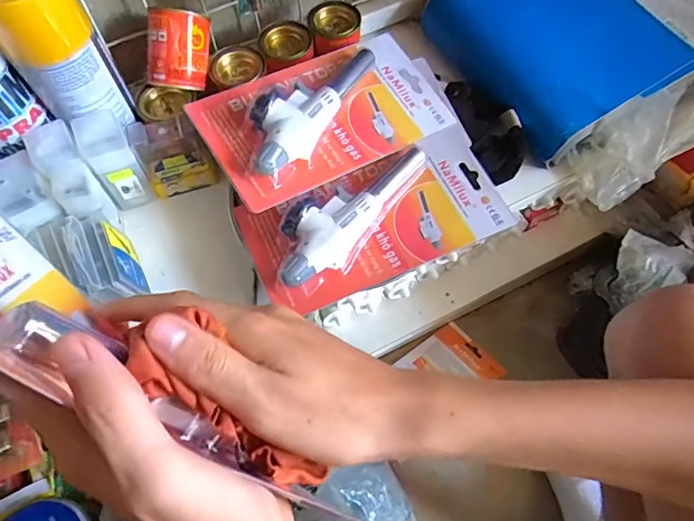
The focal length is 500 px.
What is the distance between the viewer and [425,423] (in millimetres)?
226

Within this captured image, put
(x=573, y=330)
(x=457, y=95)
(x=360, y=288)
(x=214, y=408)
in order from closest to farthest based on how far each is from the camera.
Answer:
(x=214, y=408) → (x=360, y=288) → (x=457, y=95) → (x=573, y=330)

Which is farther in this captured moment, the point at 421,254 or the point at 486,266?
the point at 486,266

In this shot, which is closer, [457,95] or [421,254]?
[421,254]

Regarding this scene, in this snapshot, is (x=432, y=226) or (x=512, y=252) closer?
(x=432, y=226)

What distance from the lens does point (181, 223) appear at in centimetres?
49.6

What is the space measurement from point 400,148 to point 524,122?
141mm

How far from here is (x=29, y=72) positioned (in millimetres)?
386

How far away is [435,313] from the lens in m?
0.77

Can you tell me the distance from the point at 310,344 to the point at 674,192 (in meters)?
0.73

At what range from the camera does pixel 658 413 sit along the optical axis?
0.23 metres

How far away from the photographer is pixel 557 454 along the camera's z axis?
232mm

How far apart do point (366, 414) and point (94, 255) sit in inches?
11.77

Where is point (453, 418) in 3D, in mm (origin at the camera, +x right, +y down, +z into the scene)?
(48, 71, 227)

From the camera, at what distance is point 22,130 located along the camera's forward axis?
1.362 feet

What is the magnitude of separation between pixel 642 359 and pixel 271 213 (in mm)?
303

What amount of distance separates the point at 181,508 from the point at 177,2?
1.614ft

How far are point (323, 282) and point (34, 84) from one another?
27.9 cm

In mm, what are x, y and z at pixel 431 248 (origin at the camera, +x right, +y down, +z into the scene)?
(72, -10, 429)

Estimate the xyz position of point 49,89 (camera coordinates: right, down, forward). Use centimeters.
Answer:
(-23.8, -13.6, 40.0)

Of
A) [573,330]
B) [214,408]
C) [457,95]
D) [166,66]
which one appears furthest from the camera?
[573,330]

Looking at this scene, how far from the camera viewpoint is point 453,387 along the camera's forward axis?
239 millimetres

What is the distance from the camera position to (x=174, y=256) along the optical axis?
47.6cm
